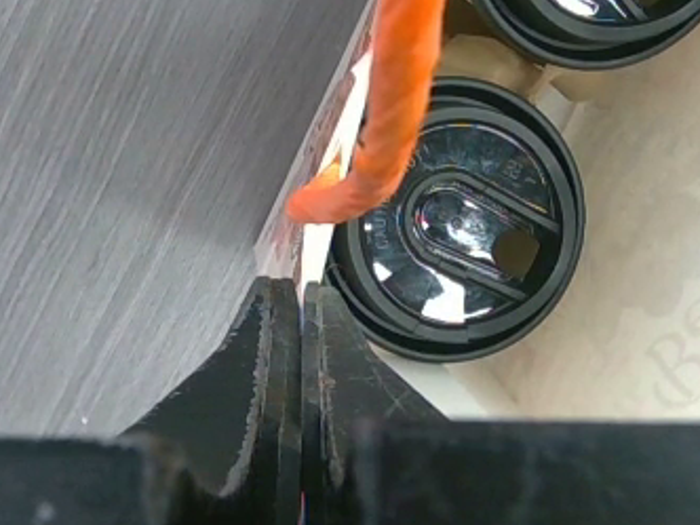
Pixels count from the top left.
Which object lies further away from the lens, pixel (216, 452) or pixel (144, 471)? pixel (216, 452)
Please tell me the depth of pixel (188, 165) as seen from the camera. 37.4 centimeters
How much is the distance from pixel (167, 346) to pixel (616, 95)? 23.6 centimeters
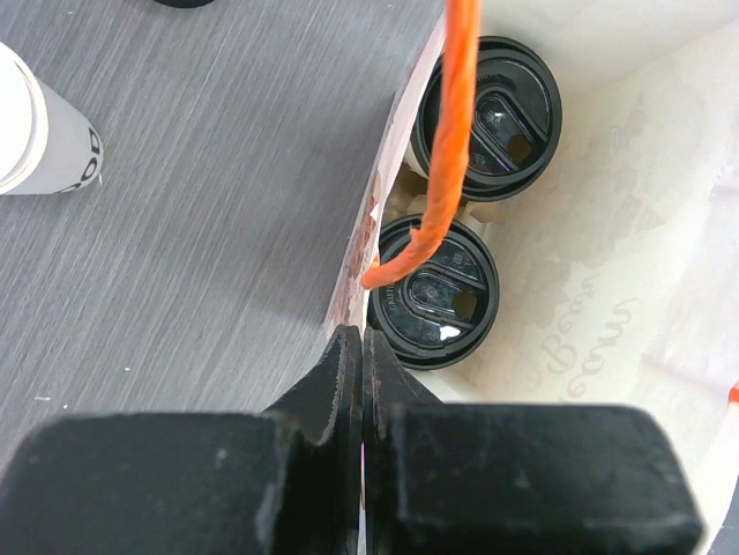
Which object lies further away from the lens, pixel (426, 439) or pixel (71, 405)? pixel (71, 405)
Please tell me the depth of pixel (288, 103) as seen from the camera. 36.4 centimeters
How much is the distance from pixel (426, 439) to pixel (65, 176)? 33.5 centimeters
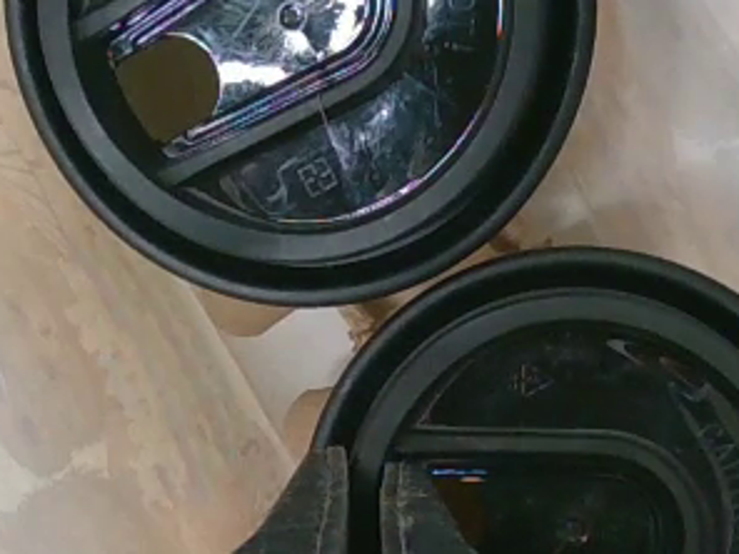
Please tell me the depth of pixel (470, 472) as seen from the camera. 14.7 centimeters
How much is the distance from pixel (443, 165) to pixel (470, 472)? 4.6 centimeters
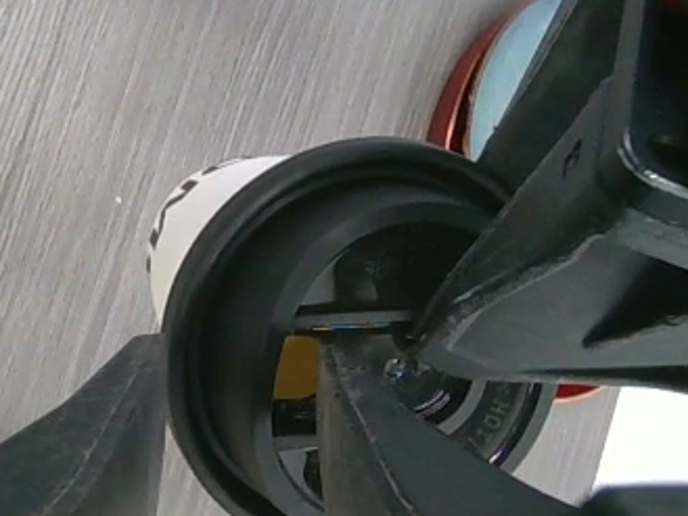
Please tell me the depth of pixel (205, 433) as seen from the camera. 16.1 centimeters
How much is the distance from pixel (116, 404) to pixel (567, 360)? 8.2 centimeters
